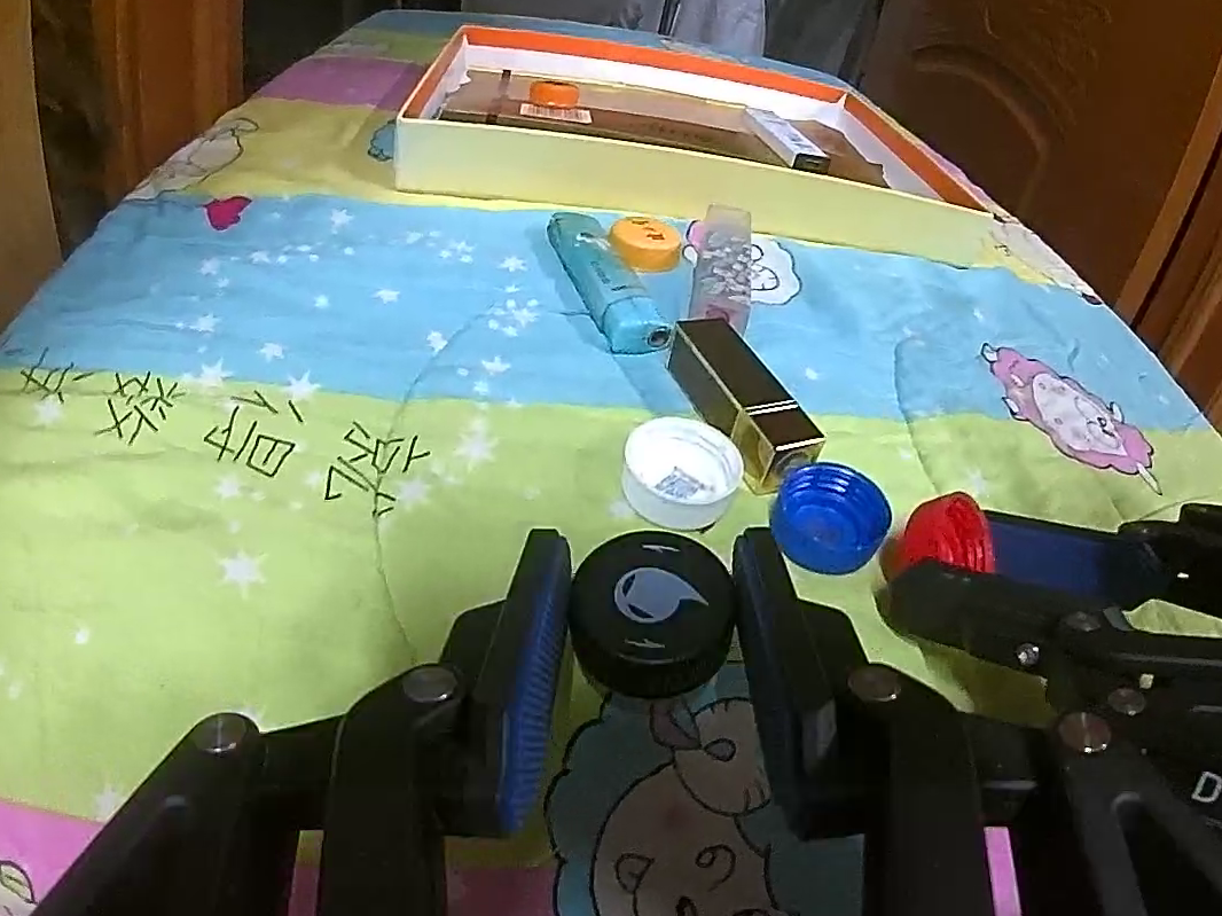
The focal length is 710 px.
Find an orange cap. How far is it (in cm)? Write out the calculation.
Location: (647, 245)
Edge pixels: (611, 244), (682, 244)
Size in pixels = 682 - 611 = 71 px
True size ≈ 2.8 cm
Depth = focal length · true size / size in pixels = 710 · 2.8 / 71 = 28.0 cm
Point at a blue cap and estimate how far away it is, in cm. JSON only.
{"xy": [831, 515], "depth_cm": 17.1}
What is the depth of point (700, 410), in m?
0.21
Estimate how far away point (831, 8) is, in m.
1.63
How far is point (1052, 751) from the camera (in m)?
0.06
